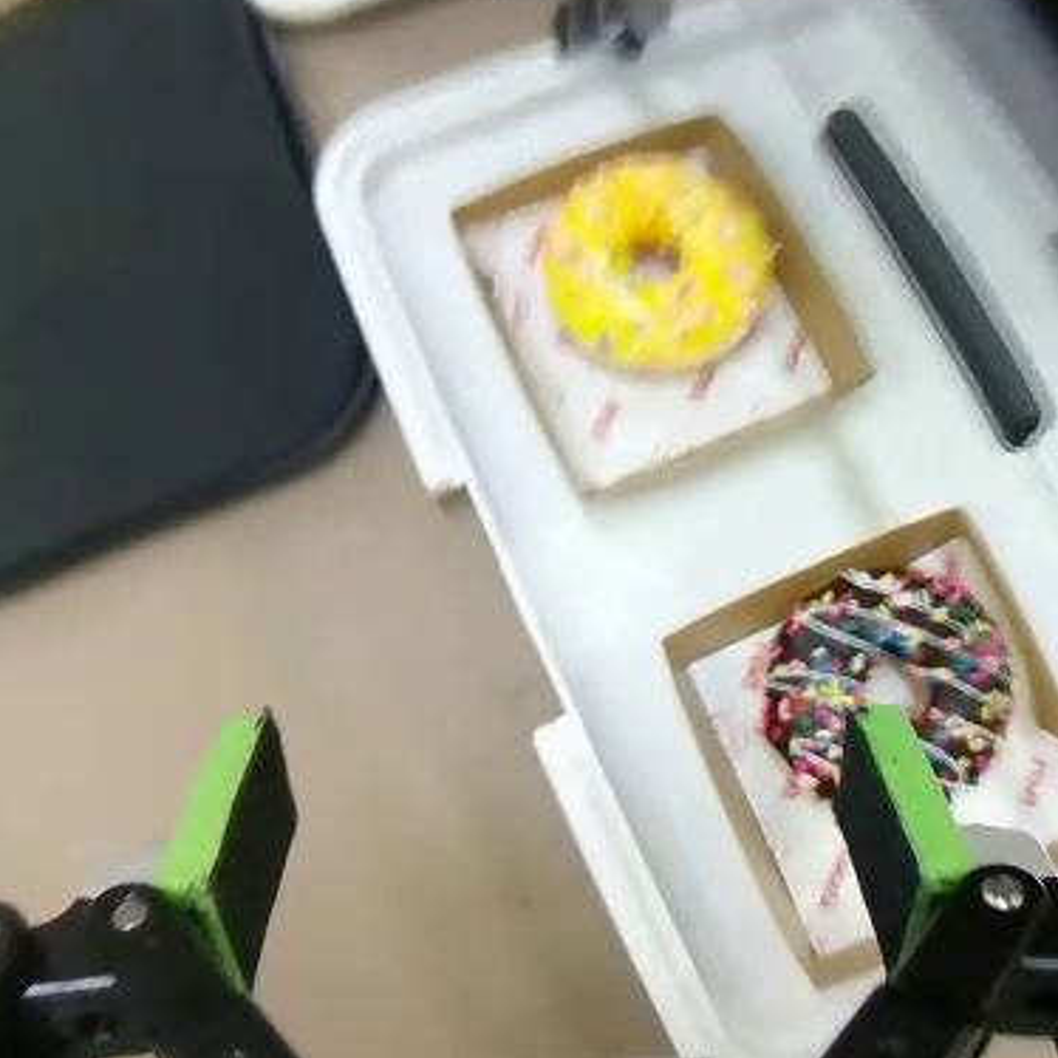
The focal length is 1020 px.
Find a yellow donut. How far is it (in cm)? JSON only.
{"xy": [663, 253], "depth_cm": 42.2}
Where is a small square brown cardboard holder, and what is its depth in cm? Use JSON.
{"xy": [900, 544], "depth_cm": 37.6}
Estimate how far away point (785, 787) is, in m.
0.36
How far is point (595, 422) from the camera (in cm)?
41.5
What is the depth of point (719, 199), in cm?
41.4
